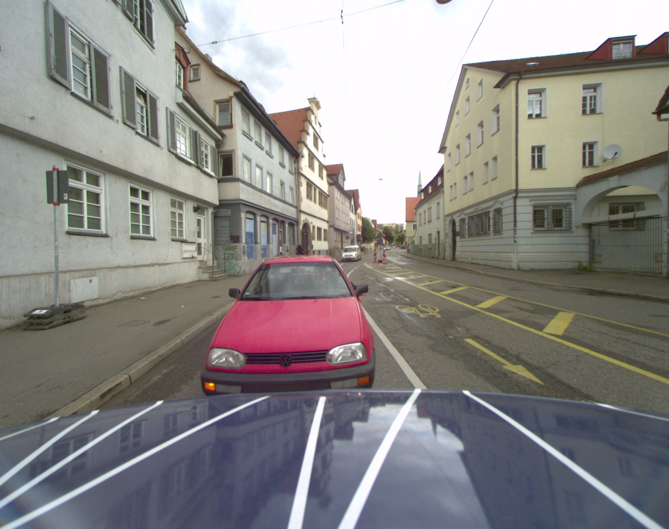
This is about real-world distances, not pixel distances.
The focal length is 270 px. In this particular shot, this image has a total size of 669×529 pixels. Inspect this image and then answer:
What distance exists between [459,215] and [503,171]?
7.50 metres

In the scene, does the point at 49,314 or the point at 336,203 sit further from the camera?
the point at 336,203

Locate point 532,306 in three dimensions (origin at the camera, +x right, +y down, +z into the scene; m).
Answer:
(5.23, 1.09, 7.56)

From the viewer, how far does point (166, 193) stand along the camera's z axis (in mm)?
9433

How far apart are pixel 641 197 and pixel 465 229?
992cm

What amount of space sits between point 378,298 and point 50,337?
296 inches

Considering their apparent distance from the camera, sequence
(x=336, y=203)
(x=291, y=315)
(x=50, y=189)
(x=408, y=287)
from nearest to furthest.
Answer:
1. (x=291, y=315)
2. (x=50, y=189)
3. (x=408, y=287)
4. (x=336, y=203)

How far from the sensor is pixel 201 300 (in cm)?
825

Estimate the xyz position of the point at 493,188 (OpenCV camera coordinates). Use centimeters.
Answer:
(1012, -488, 1773)

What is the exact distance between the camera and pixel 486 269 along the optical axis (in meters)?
17.2

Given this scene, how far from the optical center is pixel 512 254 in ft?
52.9

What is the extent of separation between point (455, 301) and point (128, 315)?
28.1 ft

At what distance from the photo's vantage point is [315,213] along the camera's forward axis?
28.3 m

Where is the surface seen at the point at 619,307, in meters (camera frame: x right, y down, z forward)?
(7.46, 1.11, 7.56)

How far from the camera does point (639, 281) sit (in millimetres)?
11307

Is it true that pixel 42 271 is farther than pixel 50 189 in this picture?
Yes

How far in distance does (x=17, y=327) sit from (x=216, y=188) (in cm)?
957

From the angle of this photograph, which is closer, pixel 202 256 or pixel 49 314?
pixel 49 314

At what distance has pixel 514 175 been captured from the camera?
50.9 ft

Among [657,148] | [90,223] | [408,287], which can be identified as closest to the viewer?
[90,223]

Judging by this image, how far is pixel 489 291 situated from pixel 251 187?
41.0ft

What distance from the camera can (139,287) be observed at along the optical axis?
320 inches

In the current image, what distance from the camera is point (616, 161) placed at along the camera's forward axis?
14942 millimetres
